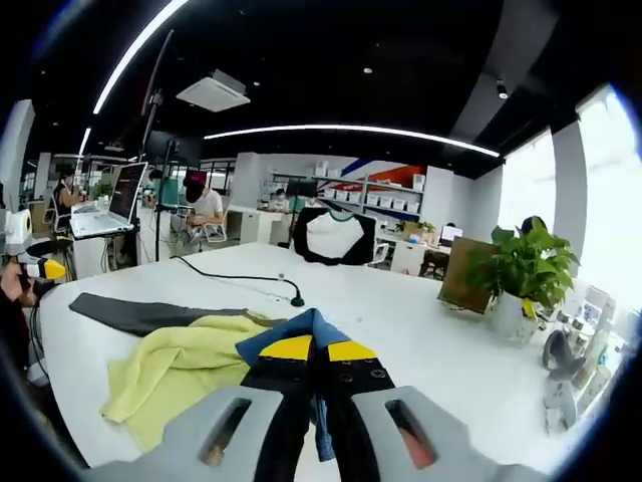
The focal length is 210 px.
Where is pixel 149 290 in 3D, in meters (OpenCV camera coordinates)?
(-0.449, 0.135, 0.416)

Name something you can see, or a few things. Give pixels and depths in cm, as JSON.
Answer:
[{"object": "white tabletop", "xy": [401, 321], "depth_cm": 51.6}]

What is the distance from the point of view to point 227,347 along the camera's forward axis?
0.975 feet

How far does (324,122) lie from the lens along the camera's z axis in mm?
3999

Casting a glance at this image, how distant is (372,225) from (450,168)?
4700 millimetres

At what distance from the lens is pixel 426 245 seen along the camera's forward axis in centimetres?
265.0

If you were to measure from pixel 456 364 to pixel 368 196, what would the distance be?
4933 millimetres

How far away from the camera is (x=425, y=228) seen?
2.751 metres

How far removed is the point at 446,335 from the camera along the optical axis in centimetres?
44.0

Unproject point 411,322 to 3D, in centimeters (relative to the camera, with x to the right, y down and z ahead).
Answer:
(25.6, 22.9, 51.3)

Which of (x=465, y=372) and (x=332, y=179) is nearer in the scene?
(x=465, y=372)

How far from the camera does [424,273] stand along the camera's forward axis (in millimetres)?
3040

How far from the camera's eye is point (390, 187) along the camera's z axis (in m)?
4.841

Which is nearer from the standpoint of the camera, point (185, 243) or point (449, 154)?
point (185, 243)

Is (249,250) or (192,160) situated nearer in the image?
(249,250)

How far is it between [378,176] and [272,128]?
287.0 centimetres

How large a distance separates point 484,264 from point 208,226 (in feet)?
8.203

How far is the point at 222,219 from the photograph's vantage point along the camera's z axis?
228.2 cm
